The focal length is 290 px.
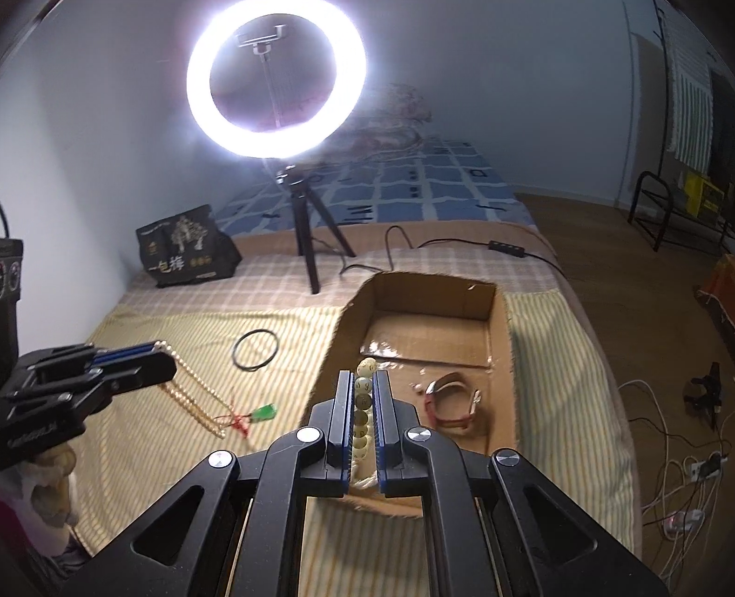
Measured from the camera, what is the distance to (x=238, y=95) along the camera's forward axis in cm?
30.0

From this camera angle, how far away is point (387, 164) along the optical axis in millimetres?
1010

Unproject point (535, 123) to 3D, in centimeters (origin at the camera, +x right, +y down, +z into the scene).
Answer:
(95.4, -100.0, 119.6)

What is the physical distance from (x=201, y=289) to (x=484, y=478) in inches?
22.83

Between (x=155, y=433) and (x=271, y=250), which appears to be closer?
(x=155, y=433)

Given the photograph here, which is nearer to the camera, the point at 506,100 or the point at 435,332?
the point at 435,332

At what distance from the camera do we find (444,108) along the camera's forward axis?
1263 mm

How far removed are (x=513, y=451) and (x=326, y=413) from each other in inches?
2.40

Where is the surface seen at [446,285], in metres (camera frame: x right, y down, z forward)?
(0.097, -0.016, 0.344)

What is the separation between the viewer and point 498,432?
22.1 cm

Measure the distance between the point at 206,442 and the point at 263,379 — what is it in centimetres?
11.0

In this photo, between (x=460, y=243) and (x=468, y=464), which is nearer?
(x=468, y=464)

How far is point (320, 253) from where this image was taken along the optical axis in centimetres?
54.2

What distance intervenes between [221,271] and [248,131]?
0.285m

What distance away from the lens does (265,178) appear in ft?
3.729

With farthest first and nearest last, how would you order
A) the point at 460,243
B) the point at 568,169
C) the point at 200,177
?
1. the point at 568,169
2. the point at 200,177
3. the point at 460,243

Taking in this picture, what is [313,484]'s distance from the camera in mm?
64

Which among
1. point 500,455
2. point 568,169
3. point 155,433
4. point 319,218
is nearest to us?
point 500,455

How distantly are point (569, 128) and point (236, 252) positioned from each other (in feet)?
5.954

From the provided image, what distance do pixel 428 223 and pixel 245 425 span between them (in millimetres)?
501

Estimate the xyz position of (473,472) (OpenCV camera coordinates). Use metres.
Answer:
(0.029, 0.048, 0.064)

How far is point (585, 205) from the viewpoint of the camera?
4.445ft

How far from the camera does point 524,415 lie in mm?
250
